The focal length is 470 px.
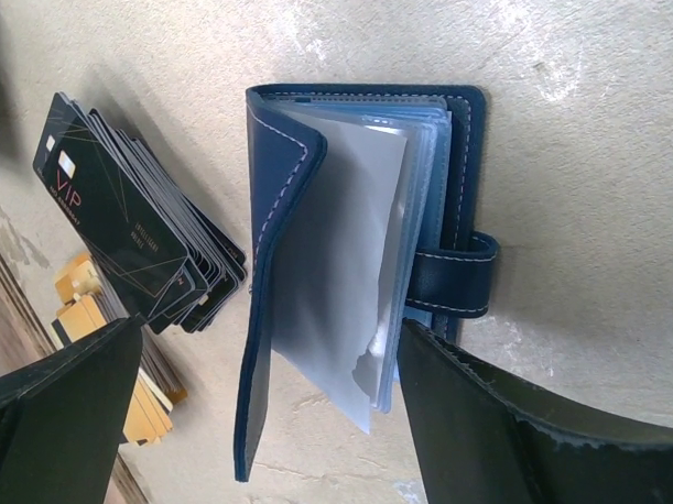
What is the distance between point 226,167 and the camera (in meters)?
0.194

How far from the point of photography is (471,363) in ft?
0.351

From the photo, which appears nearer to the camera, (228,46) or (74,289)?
(228,46)

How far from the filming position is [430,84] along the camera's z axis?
143 millimetres

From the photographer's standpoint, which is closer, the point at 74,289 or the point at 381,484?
the point at 381,484

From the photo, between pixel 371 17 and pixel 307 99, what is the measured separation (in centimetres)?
3.1

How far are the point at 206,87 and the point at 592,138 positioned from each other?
0.136 meters

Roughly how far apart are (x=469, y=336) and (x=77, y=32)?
219 millimetres

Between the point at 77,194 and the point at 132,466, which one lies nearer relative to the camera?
the point at 77,194

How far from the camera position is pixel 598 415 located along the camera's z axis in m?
0.082

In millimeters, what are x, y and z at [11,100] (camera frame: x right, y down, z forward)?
(-193, -90, 262)

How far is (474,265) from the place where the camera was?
0.135 m

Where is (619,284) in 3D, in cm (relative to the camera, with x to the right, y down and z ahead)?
(7.7, 0.9, 13.6)

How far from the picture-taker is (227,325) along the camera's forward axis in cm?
22.6

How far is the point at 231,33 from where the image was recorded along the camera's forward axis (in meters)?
0.171

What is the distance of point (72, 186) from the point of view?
0.206 meters

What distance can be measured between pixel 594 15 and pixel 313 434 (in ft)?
0.620

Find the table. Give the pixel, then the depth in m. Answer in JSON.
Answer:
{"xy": [610, 117], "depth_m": 0.124}
